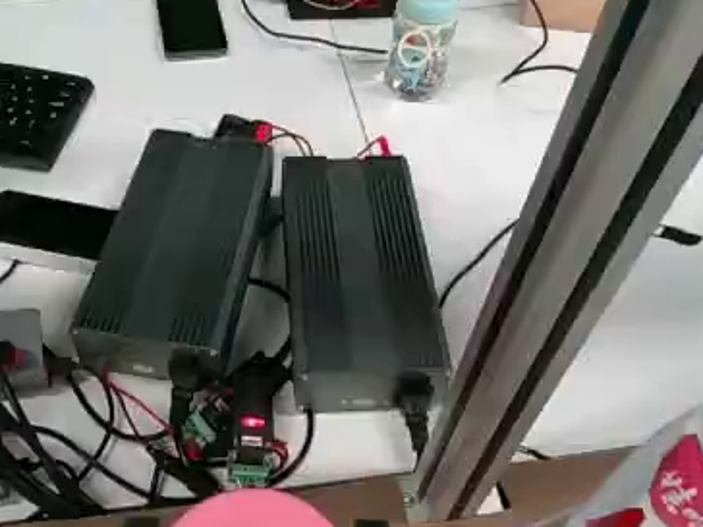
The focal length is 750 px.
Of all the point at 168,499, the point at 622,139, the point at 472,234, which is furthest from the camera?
the point at 472,234

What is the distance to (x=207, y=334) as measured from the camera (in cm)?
57.1

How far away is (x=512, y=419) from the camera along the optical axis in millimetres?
428

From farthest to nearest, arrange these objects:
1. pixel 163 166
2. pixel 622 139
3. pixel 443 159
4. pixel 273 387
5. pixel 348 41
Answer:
1. pixel 348 41
2. pixel 443 159
3. pixel 163 166
4. pixel 273 387
5. pixel 622 139

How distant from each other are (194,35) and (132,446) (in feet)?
1.758

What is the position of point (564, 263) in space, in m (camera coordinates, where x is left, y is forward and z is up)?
(-0.088, 0.318, 0.000)

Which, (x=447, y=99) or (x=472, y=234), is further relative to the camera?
(x=447, y=99)

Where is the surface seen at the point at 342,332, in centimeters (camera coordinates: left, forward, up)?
(0.8, 59.0, -5.5)

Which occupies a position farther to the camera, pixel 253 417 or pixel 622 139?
pixel 253 417

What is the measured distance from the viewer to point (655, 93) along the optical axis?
25.4cm

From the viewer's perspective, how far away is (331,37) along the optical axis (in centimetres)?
94.1

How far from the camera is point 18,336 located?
0.565 meters

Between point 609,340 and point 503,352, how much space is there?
0.342m

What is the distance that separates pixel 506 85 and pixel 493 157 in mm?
130

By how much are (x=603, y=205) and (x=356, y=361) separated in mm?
312

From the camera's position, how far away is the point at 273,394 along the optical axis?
59.1 cm

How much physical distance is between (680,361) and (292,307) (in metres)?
0.349

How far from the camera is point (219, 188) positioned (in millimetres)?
674

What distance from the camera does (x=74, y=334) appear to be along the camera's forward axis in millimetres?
567

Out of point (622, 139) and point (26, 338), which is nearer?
point (622, 139)

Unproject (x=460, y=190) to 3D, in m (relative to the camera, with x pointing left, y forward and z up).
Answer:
(-0.111, 0.788, 0.074)

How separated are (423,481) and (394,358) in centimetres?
9.7

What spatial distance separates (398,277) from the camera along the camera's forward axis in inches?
24.90
